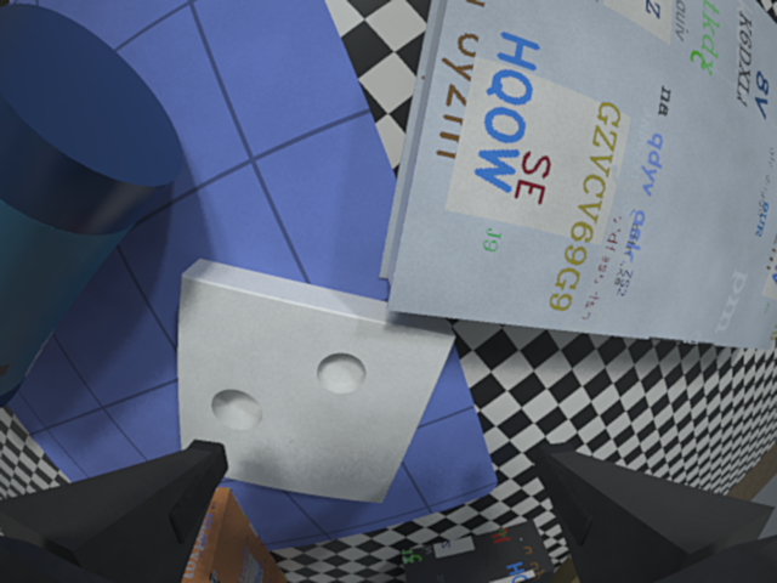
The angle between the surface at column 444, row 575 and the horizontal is 90 degrees.
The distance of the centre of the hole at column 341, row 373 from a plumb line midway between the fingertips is 10 mm.
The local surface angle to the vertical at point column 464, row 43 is 90 degrees.
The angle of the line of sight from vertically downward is 23 degrees.
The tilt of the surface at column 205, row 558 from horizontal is 90 degrees.
